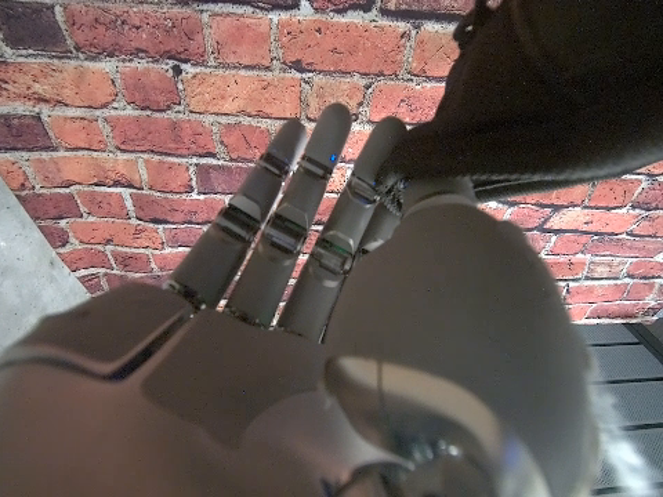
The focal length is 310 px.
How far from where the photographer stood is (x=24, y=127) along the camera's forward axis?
496 millimetres

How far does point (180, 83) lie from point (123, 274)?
1.492 ft

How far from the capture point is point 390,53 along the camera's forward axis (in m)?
0.472

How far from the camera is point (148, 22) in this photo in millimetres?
435

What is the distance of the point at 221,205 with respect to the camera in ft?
1.989

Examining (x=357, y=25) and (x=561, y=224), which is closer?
(x=357, y=25)

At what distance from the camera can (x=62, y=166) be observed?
0.546 meters

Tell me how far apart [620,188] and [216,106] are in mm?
783

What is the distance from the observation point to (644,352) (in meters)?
1.770

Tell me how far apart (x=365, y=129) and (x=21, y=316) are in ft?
2.925

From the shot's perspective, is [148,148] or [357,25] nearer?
[357,25]

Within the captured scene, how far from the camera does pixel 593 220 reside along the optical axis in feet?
2.265

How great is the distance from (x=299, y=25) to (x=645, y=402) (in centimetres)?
220.6

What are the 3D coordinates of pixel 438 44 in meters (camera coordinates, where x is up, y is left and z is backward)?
(0.277, -0.157, -0.471)

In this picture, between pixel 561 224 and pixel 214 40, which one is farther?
pixel 561 224

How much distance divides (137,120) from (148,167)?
79 millimetres

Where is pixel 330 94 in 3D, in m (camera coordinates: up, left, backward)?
(0.227, 0.002, -0.499)

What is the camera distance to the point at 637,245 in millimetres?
743

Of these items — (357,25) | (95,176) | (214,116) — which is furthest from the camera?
(95,176)

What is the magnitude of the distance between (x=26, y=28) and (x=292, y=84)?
1.234 ft

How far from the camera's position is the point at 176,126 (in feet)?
1.695

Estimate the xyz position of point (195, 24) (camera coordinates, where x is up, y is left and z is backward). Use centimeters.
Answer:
(29.5, 19.5, -43.9)

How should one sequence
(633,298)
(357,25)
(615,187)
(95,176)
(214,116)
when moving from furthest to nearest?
(633,298) > (615,187) > (95,176) > (214,116) > (357,25)
